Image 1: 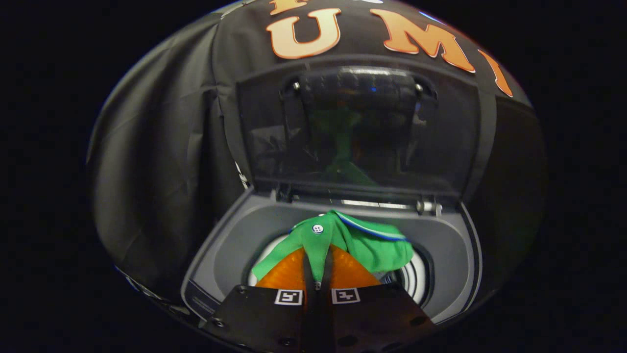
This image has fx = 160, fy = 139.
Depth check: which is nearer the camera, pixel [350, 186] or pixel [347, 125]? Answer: pixel [347, 125]
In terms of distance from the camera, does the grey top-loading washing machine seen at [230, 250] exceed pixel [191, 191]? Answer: Nope
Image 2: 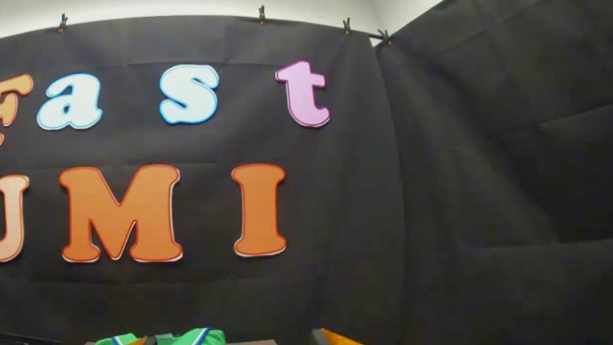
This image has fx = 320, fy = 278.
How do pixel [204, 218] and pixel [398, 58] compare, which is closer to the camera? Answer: pixel [204, 218]
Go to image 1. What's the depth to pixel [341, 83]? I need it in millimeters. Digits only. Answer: 162
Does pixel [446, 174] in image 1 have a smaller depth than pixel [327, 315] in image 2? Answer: Yep
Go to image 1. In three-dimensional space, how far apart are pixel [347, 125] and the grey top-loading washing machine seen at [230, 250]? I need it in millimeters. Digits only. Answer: 277
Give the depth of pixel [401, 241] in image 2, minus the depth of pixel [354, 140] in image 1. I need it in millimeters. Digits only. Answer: 984
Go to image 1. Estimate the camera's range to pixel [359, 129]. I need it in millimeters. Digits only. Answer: 201
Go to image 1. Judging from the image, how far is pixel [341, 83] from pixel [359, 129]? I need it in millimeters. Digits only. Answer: 76
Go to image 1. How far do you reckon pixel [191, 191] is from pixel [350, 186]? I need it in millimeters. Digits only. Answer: 619
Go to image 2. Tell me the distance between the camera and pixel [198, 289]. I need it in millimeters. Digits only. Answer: 897
